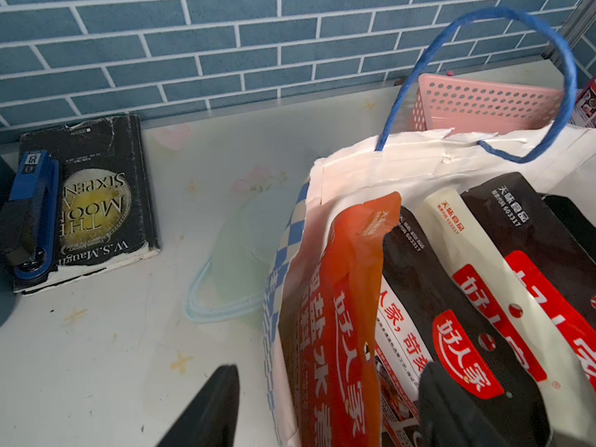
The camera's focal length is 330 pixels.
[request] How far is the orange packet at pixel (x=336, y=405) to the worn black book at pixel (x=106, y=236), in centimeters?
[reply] Around 36.3cm, point to point.
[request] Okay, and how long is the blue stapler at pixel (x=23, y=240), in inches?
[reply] About 5.8in, I think.
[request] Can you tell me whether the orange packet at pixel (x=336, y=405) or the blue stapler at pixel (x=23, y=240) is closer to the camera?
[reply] Pretty sure it's the orange packet.
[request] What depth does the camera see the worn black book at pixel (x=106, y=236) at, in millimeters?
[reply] Estimated at 411mm.
